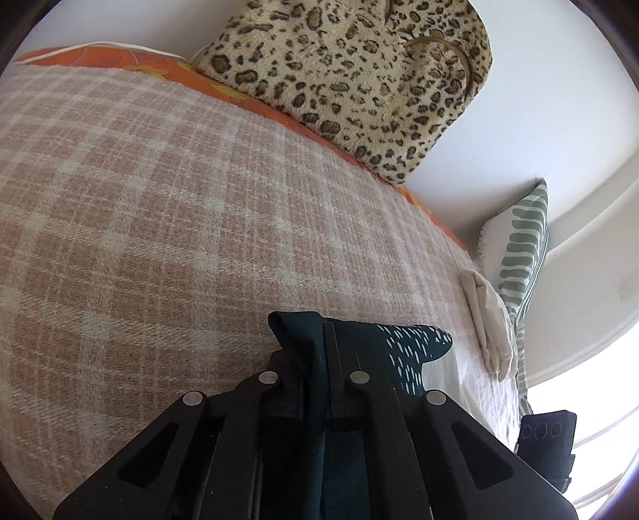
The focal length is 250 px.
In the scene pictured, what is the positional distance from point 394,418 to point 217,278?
0.096m

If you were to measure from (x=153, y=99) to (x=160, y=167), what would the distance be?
9.0cm

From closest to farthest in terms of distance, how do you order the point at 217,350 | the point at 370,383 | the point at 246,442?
the point at 246,442, the point at 370,383, the point at 217,350

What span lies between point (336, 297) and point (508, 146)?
2.156 feet

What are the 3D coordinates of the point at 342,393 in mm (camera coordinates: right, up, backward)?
(9, -43, -75)

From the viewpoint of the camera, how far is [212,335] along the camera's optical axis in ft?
0.321

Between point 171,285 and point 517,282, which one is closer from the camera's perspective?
point 171,285

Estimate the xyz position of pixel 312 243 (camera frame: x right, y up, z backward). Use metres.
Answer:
(-0.002, 0.016, -0.170)

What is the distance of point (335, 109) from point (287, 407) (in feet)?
1.047

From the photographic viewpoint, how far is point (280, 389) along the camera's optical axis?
77 millimetres

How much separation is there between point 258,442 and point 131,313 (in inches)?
2.79

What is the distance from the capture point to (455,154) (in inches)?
18.24

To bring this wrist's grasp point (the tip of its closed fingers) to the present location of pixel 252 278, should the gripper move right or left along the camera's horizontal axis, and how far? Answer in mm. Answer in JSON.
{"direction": "left", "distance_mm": 32}

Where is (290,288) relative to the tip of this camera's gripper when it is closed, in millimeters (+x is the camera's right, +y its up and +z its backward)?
(-13, 22, -9)

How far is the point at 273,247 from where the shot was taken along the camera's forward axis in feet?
0.478

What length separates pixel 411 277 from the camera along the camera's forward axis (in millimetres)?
246

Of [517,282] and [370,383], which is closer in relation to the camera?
[370,383]

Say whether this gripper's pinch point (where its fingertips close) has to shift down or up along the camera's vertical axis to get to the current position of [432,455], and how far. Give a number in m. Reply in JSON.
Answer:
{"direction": "down", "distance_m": 0.017}

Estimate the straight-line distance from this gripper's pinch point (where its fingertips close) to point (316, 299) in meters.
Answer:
0.023

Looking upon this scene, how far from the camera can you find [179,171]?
124 millimetres

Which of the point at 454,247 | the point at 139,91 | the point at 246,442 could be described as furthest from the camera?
the point at 454,247

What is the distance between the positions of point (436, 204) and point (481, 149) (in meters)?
0.206

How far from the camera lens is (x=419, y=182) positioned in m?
0.528

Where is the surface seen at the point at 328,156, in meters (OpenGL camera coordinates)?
(0.015, 0.125, -0.262)

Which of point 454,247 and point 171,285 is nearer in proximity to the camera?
point 171,285

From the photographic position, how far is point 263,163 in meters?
0.179

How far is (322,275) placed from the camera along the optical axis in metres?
0.161
